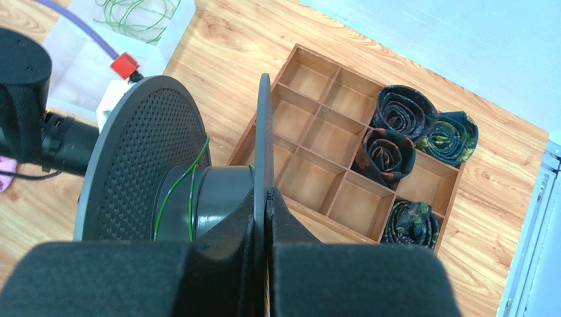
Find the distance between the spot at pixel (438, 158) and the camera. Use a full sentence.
The spot at pixel (438, 158) appears at a camera distance of 0.459 meters.
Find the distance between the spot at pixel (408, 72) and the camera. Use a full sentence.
The spot at pixel (408, 72) appears at a camera distance of 0.563 meters.
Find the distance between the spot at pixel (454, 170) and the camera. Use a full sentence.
The spot at pixel (454, 170) appears at a camera distance of 0.461 meters.
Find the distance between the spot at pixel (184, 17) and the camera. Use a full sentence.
The spot at pixel (184, 17) appears at a camera distance of 0.531 meters.
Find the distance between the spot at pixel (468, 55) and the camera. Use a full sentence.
The spot at pixel (468, 55) appears at a camera distance of 0.504 meters.
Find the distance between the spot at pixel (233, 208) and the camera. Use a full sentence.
The spot at pixel (233, 208) appears at a camera distance of 0.156 meters.
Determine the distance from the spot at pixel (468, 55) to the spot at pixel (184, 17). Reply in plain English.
Straight-line distance, the spot at pixel (468, 55) to the spot at pixel (184, 17): 0.523 meters.
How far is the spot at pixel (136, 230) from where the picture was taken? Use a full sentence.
The camera's distance to the spot at pixel (136, 230) comes out to 0.136 meters.
